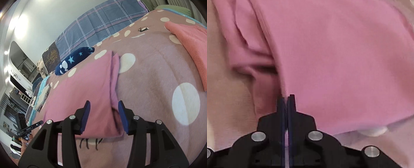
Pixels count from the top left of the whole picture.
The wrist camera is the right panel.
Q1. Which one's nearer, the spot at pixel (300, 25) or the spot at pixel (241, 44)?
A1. spot at pixel (241, 44)

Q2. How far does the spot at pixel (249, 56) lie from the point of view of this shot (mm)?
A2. 150

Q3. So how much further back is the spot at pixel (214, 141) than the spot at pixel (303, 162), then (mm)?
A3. 42

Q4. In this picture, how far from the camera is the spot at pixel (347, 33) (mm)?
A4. 249

